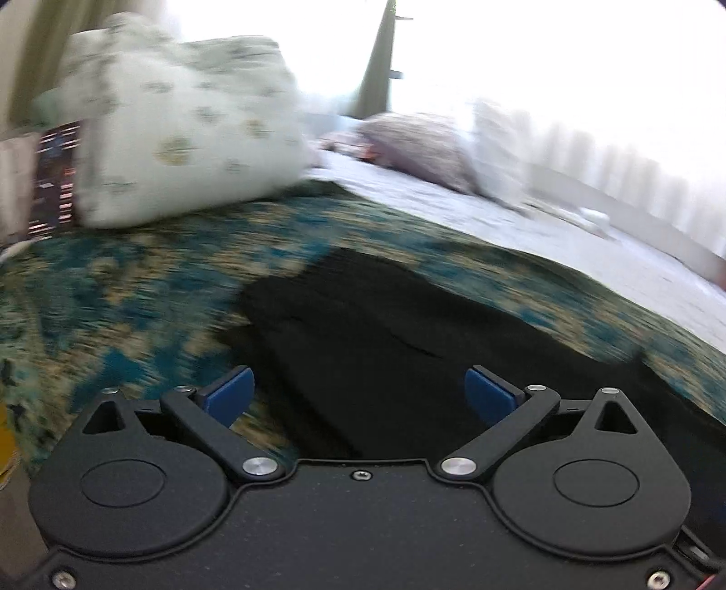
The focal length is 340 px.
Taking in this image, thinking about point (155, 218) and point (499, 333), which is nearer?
point (499, 333)

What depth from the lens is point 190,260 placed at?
0.322 metres

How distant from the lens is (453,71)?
137.8 cm

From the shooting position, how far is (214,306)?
0.267m

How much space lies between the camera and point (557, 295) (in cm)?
41.9

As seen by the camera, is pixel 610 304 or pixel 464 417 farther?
pixel 610 304

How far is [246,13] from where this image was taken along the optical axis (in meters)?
0.948

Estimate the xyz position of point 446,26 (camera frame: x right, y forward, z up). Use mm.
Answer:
(432, 1301, 1318)

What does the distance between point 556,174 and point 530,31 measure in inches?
29.22

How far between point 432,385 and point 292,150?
0.476m

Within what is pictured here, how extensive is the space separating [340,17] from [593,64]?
125.3 cm

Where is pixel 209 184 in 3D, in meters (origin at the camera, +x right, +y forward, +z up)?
(-0.199, 0.400, 0.135)

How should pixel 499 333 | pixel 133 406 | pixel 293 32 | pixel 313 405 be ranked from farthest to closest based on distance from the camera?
pixel 293 32 → pixel 499 333 → pixel 313 405 → pixel 133 406

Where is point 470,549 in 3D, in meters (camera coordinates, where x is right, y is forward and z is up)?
(0.017, 0.038, -0.041)

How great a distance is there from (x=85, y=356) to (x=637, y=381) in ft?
1.562

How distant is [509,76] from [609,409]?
1.708 m

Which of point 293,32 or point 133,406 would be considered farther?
point 293,32

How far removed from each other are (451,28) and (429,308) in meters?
1.703

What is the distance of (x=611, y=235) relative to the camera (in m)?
1.064

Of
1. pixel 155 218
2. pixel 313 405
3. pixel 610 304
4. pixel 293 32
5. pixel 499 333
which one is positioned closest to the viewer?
pixel 313 405

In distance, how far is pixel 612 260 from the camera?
0.718 metres

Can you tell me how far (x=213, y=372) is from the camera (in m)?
0.204

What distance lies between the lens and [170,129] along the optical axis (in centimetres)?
33.3
